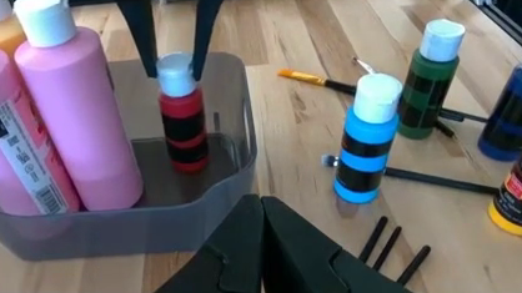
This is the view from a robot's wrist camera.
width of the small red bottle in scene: 3.1 centimetres
